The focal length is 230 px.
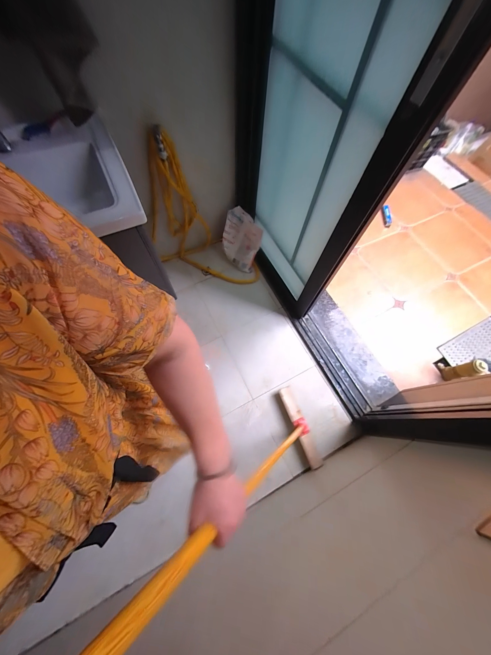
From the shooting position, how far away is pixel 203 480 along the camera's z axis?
0.342 meters

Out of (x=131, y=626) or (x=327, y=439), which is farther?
(x=327, y=439)

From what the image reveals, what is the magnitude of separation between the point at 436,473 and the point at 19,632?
4.377ft

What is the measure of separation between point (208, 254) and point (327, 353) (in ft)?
3.256

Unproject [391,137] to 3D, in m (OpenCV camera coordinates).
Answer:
(0.345, -0.448, 0.542)

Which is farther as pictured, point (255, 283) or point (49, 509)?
point (255, 283)

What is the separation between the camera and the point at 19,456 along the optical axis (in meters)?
0.146

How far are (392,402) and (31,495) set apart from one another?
4.272 feet

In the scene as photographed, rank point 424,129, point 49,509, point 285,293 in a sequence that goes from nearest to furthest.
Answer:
1. point 49,509
2. point 424,129
3. point 285,293

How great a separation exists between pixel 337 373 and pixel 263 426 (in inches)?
19.45

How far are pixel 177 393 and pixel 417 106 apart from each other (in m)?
0.716

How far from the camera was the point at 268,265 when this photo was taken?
1.409 metres

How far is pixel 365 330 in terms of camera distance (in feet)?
4.971

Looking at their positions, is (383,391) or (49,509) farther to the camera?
(383,391)

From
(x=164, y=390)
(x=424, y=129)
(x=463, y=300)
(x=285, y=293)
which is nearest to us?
(x=164, y=390)

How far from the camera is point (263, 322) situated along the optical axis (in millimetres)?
1407

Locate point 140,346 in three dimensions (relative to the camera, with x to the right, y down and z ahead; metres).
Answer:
(-0.110, 0.019, 0.239)

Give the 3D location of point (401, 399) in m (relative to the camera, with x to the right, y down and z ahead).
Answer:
(0.720, 0.334, 1.057)

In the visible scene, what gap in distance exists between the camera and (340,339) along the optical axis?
132.8 cm

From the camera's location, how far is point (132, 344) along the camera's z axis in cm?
23.0

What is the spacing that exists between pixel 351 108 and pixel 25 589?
100.5 centimetres

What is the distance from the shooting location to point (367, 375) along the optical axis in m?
1.257

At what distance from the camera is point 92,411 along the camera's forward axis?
186 mm
